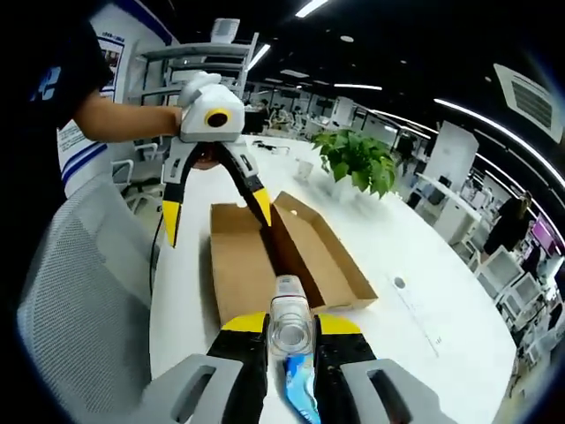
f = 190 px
> Who's closer to the camera, the surface at <286, 329> or the surface at <229, 82>? Reply in plain English.
Looks like the surface at <286, 329>.
> How far does the surface at <300, 272> sit from the surface at <160, 131>? Roughly is fine. Reply in plain English.
About 344 mm apart.
> For this image, is the surface at <321, 249> less than 230 mm away from the camera? Write 1 for yes and 0 for no.
0
> How far back from the lens is the surface at <229, 253>? Roughly is fine. Reply in plain English.
Looks like 409 mm.
